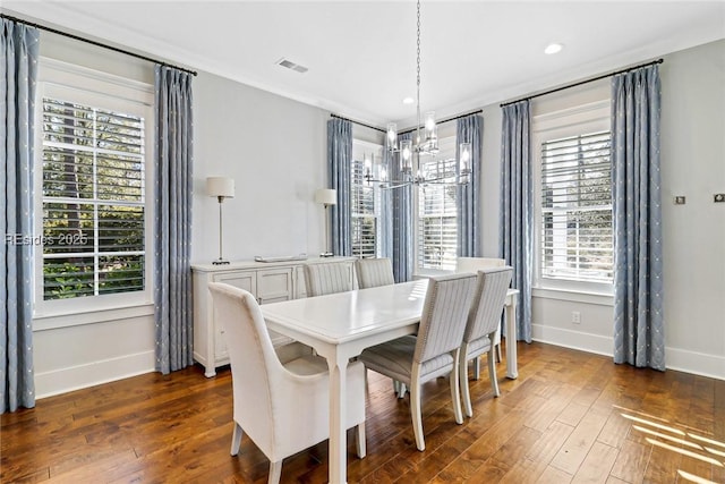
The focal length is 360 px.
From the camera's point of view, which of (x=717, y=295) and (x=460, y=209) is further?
(x=460, y=209)

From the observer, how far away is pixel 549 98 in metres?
4.07

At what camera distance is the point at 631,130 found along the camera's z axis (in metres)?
3.42

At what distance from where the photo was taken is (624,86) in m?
3.47

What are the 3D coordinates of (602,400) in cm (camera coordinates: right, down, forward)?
(181, 120, 271)

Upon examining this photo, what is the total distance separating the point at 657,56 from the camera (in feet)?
11.0

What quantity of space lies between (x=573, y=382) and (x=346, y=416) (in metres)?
2.25

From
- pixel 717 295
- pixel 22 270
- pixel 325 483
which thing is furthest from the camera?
pixel 717 295

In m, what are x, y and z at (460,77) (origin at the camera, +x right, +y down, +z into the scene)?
(1.09, -1.82, 3.98)

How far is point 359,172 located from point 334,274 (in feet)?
8.36

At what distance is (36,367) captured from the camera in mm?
2732

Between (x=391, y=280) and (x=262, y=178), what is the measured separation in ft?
6.19

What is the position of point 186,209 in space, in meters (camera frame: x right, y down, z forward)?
(-1.65, -0.31, 3.36)

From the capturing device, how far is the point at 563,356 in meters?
3.67

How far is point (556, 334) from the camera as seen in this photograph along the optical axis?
13.3 feet

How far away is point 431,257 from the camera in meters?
5.42

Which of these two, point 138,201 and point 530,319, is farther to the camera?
point 530,319

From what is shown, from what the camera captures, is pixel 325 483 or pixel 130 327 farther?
pixel 130 327

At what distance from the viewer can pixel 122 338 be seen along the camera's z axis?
3145mm

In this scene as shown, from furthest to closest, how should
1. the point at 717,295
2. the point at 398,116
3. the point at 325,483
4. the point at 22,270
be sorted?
the point at 398,116 > the point at 717,295 > the point at 22,270 > the point at 325,483

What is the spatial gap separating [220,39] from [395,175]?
312 centimetres

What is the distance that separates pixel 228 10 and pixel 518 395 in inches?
147

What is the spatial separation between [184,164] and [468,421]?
3198 millimetres
